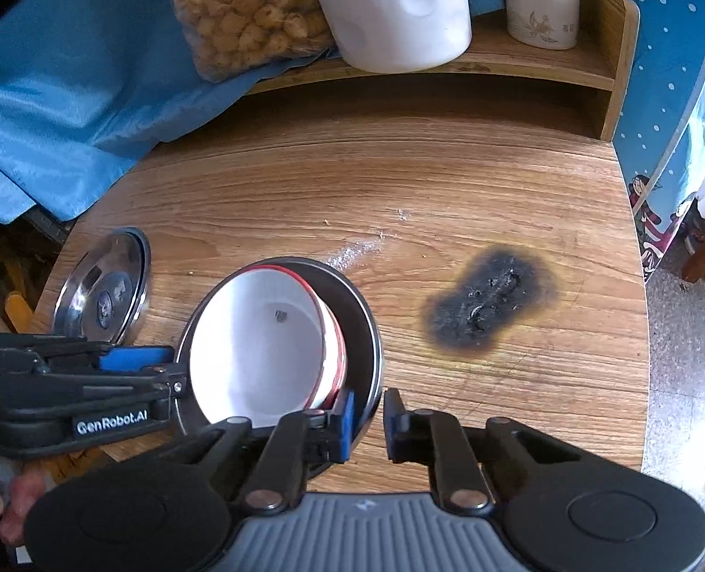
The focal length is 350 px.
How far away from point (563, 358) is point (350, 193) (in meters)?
0.198

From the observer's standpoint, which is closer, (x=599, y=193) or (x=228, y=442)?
(x=228, y=442)

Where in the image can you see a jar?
(542, 18)

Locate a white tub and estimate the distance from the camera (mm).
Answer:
(400, 22), 187 mm

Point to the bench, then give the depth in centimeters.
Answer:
(456, 197), 24.7 centimeters

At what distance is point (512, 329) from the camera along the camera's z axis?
191mm

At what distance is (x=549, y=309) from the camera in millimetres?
189

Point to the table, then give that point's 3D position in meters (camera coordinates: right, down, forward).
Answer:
(409,197), at (0.043, -0.067, 0.259)

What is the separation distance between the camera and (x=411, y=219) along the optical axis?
0.816 ft

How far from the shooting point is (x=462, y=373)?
7.42 inches

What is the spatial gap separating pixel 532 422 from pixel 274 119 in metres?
0.389

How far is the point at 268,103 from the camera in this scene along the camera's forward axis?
15.63 inches

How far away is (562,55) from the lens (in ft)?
0.668

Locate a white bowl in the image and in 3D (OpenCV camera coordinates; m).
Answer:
(263, 343), at (-0.046, 0.029, 0.176)

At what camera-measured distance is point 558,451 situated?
6.4 centimetres

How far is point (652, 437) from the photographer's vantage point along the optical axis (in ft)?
2.042

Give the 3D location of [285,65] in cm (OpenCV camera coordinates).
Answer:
(-6.6, -21.2, 28.5)

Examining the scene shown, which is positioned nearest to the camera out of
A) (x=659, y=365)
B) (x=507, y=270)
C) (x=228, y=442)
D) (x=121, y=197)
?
(x=228, y=442)

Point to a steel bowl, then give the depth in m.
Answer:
(362,325), 0.152 m

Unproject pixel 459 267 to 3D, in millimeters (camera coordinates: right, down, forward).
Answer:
(69, -13, 220)

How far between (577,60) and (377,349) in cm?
27.7

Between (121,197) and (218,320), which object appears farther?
(121,197)

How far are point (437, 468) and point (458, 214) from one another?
8.11 inches
